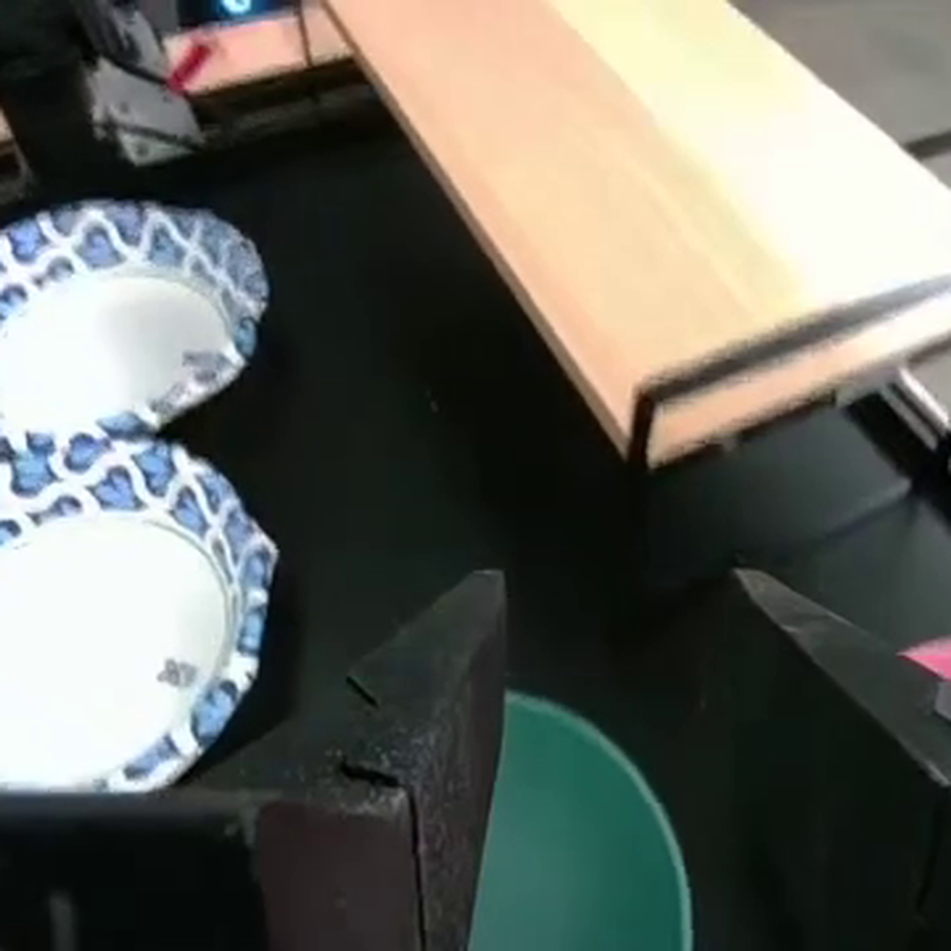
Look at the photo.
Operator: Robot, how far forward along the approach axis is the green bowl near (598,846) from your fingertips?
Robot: approximately 156 mm
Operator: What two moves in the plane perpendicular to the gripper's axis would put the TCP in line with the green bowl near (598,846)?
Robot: right 6 mm; down 185 mm
